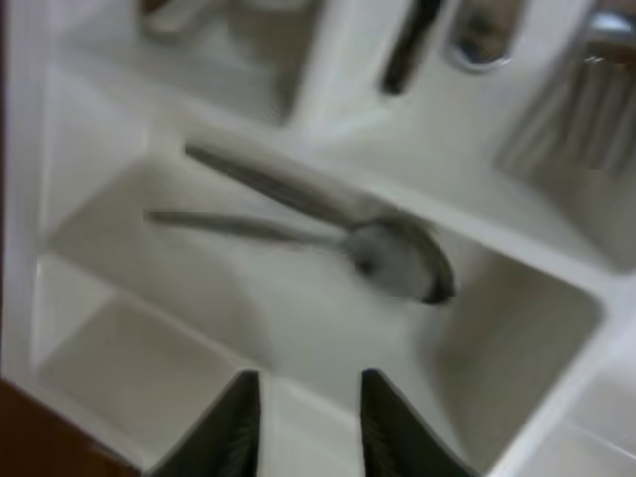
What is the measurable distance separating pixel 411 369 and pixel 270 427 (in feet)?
0.309

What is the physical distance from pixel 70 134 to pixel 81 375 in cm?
12.5

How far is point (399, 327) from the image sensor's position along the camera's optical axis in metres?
0.185

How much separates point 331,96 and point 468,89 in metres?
0.055

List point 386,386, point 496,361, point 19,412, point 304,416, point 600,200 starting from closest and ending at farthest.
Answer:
point 386,386 → point 600,200 → point 496,361 → point 304,416 → point 19,412

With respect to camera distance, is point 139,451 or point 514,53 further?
point 139,451

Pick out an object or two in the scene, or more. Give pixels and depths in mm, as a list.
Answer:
- spoons [392, 255]: 171 mm

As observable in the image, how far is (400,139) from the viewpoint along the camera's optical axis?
0.157 m

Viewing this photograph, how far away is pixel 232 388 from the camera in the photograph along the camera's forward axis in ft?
0.269

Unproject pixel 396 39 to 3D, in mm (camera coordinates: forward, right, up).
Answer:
(147, 27, 68)

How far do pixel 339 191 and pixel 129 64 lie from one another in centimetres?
9.0

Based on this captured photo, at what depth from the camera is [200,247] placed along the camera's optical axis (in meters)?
0.207

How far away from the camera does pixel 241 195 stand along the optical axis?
19.5cm

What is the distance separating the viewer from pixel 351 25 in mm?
124

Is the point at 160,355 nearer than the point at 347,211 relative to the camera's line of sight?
No

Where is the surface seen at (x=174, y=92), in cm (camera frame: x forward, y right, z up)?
(13.9, -4.7, 4.8)

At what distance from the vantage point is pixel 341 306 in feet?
0.632

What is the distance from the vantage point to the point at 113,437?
0.207 meters
